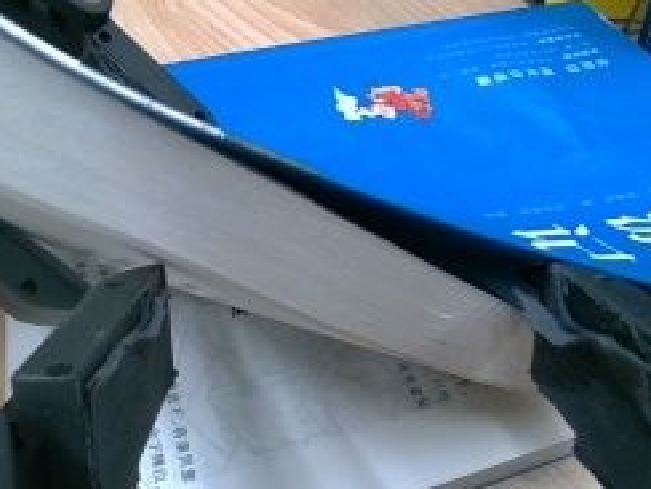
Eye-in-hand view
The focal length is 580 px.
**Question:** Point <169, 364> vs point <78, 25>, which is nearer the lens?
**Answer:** Point <169, 364>.

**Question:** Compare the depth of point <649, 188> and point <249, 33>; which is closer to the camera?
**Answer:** Point <649, 188> is closer to the camera.

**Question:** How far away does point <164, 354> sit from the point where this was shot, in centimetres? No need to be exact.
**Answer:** The camera is 9 cm from point <164, 354>.

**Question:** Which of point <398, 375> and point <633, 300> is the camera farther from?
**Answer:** Point <398, 375> sits farther back.

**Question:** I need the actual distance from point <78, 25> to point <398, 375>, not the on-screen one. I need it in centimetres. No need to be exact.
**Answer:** They're about 12 cm apart.

